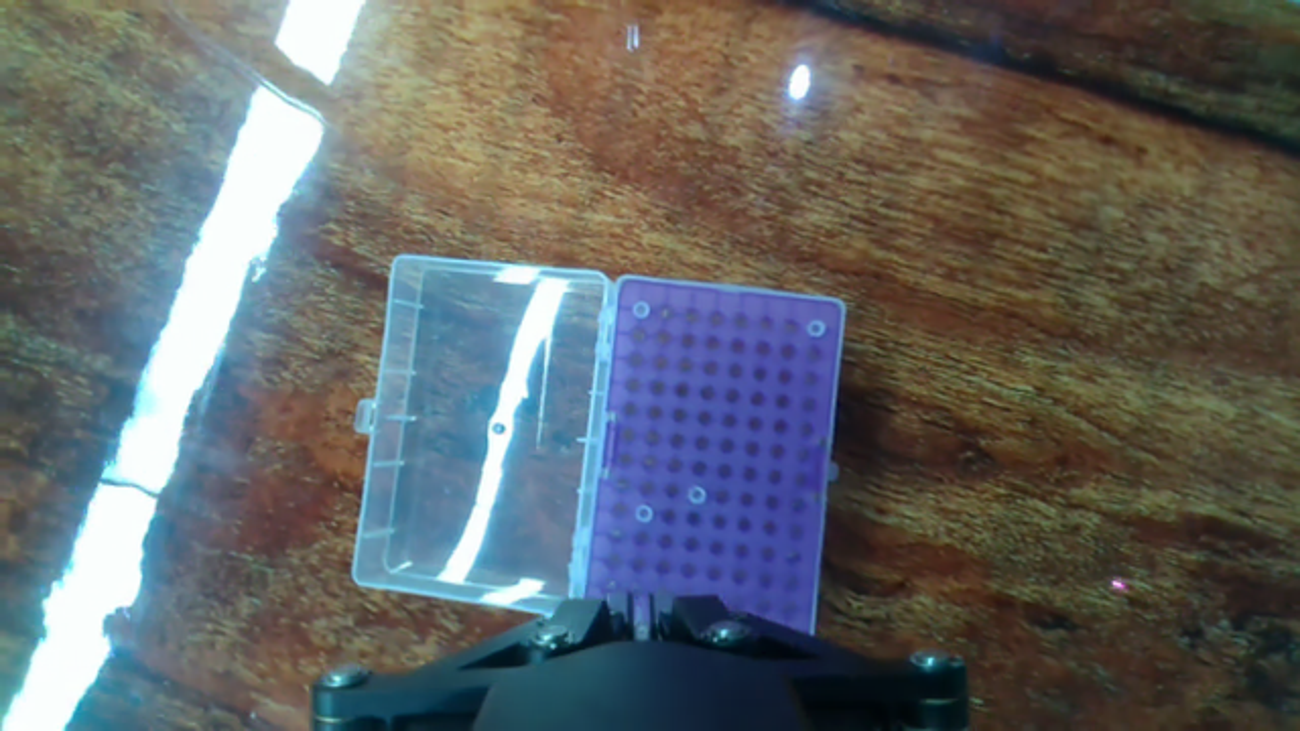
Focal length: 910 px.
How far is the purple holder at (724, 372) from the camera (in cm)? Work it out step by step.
Physical size ≈ 7.9 cm
Edges: (606, 441), (830, 465)
Size in pixels = √((830 - 606)² + (465 - 441)²) = 225 px
Depth = focal length × physical size / size in pixels = 910 × 7.9 / 225 = 32.0 cm
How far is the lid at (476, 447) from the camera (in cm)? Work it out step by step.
Physical size ≈ 13.3 cm
Edges: (462, 600), (495, 265)
Size in pixels = √((495 - 462)² + (600 - 265)²) = 337 px
Depth = focal length × physical size / size in pixels = 910 × 13.3 / 337 = 35.9 cm
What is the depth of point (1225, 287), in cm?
37.0
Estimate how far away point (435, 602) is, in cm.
36.7
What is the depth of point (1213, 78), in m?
0.37
